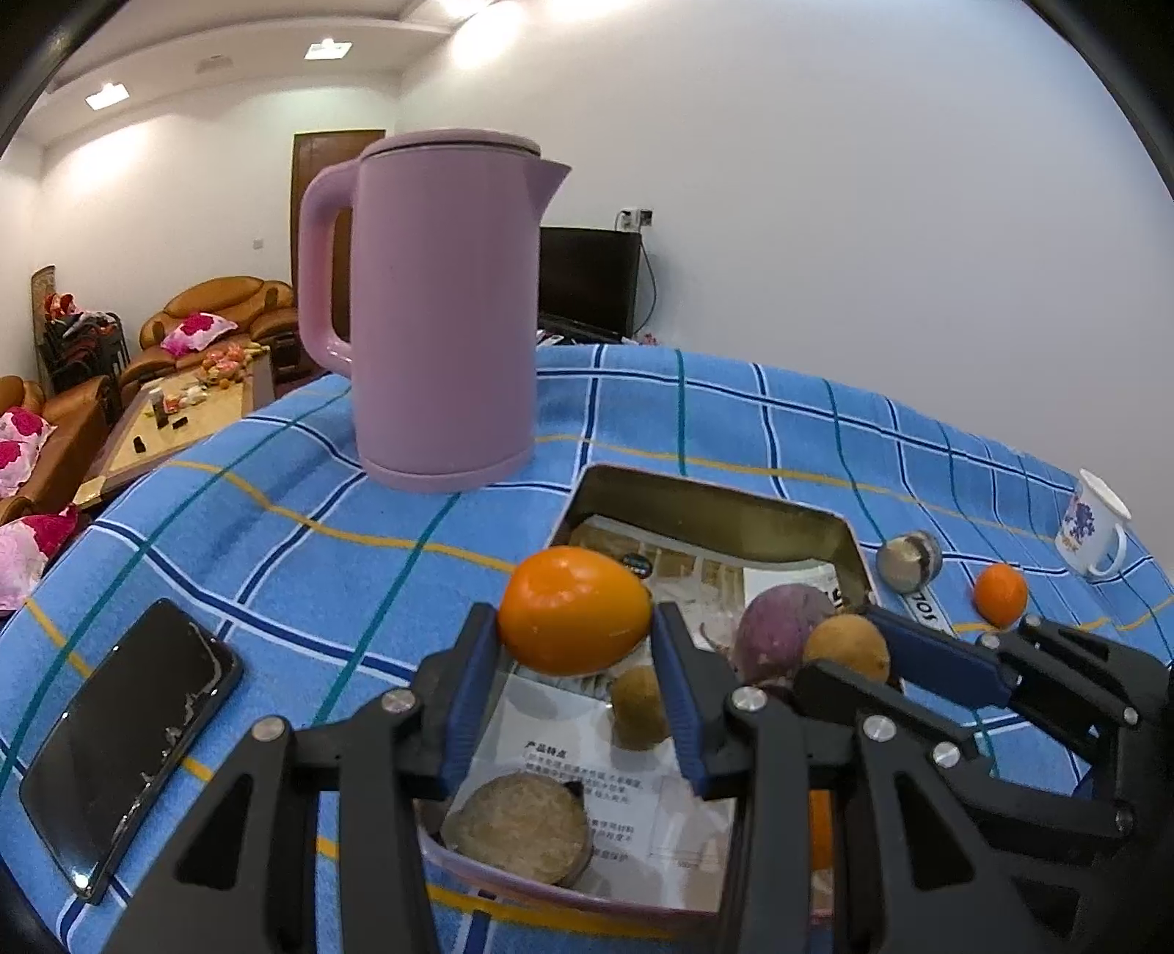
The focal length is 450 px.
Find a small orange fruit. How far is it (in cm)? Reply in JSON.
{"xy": [572, 614], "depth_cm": 10.6}
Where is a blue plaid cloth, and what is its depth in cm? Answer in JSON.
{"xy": [332, 581], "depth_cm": 20.2}
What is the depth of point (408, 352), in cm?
24.3
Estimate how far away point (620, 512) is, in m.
0.255
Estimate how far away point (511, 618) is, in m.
0.109
